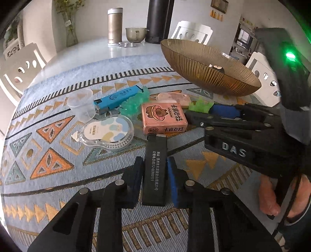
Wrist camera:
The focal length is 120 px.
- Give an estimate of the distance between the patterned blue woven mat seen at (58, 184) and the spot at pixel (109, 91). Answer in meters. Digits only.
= 0.171
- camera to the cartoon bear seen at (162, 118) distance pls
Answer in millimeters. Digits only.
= 145
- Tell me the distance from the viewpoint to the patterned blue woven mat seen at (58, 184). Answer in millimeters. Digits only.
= 95
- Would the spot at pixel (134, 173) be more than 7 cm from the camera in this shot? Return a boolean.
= True
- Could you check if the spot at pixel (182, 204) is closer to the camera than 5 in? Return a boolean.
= True
